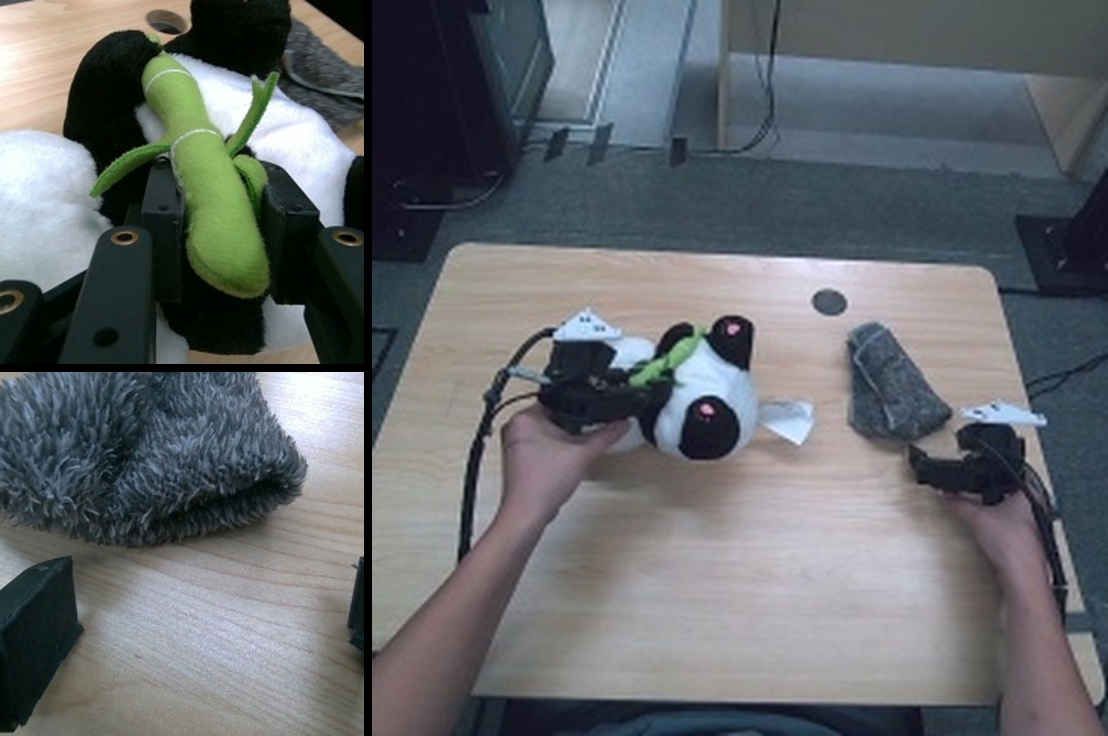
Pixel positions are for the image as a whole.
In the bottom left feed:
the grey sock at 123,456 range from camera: 10.1 cm.
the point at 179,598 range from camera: 10.7 cm.
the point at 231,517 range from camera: 10.7 cm.
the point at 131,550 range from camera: 11.5 cm.
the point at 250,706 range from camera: 9.2 cm.
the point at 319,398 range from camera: 14.7 cm.
